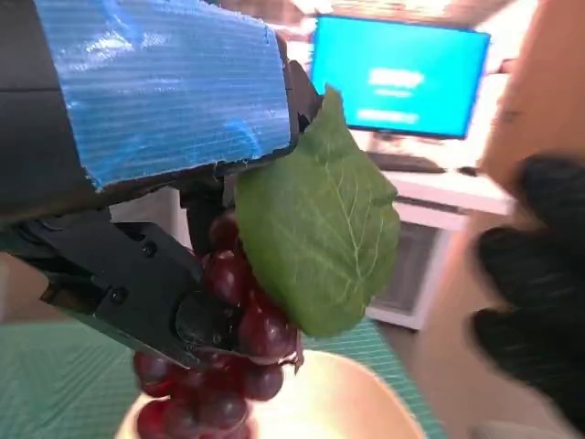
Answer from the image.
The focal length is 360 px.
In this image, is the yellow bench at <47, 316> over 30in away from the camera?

no yellow bench in this image

